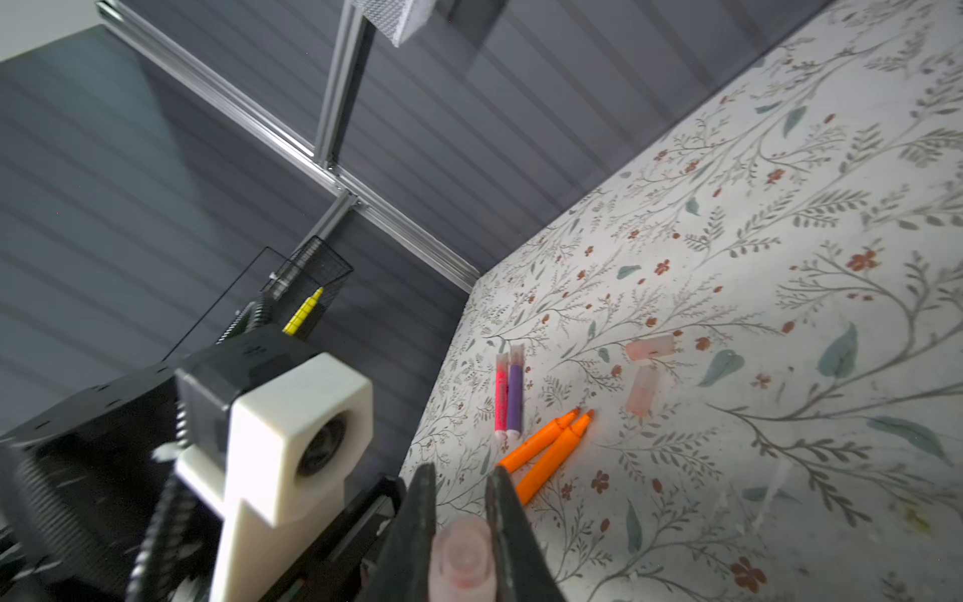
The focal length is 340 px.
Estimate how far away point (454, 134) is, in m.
0.638
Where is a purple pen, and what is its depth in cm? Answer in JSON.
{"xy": [516, 377], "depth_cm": 44.1}
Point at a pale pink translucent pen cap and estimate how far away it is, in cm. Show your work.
Position in the image: (463, 561)
Edge pixels: (431, 558), (493, 558)
Size in the image = 493 - 431 = 62 px
Actual size ≈ 1.2 cm
Distance = focal length × actual size / size in the image = 340 × 1.2 / 62 = 6.6 cm
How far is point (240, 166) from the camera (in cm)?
72.6
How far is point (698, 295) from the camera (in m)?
0.285
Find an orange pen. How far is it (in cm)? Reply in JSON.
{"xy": [567, 442], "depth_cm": 30.9}
